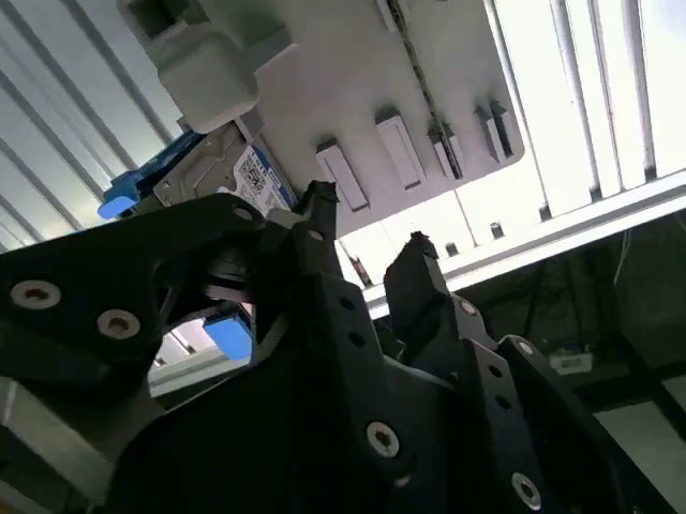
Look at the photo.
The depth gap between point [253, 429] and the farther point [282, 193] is 9 in.
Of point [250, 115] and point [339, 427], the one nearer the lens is point [339, 427].
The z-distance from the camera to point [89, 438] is 2 in.
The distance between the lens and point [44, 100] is 12 in.
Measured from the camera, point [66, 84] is 12 in away.
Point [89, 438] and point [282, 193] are 10 in apart.
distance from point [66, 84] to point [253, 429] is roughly 13 in
